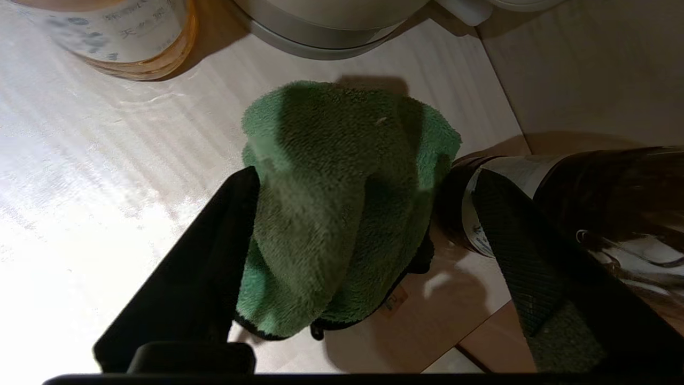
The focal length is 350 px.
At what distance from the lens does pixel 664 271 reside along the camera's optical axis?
0.106m

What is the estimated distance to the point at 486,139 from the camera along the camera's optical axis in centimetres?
25.1

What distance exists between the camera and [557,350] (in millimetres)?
77

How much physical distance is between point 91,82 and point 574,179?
9.79 inches

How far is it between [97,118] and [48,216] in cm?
6.1

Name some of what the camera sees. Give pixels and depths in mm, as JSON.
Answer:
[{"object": "dark bottle", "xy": [588, 203], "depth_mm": 129}, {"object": "cloth", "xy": [342, 203], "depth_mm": 130}]

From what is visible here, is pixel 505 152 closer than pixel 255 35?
No

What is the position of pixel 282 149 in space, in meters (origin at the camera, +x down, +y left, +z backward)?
(-0.018, 0.023, -0.137)

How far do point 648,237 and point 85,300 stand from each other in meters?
0.267

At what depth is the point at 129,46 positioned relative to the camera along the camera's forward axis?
14.6 cm

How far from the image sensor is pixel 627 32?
0.519 feet

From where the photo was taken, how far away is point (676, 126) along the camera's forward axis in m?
0.164

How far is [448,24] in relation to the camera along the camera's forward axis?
9.49 inches

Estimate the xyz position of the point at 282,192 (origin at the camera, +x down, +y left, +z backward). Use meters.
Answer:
(-0.001, 0.024, -0.139)

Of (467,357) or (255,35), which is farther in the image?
(467,357)

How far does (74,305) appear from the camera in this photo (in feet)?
0.642

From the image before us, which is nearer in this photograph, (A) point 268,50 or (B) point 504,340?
(A) point 268,50

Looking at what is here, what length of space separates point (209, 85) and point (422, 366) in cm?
24.4
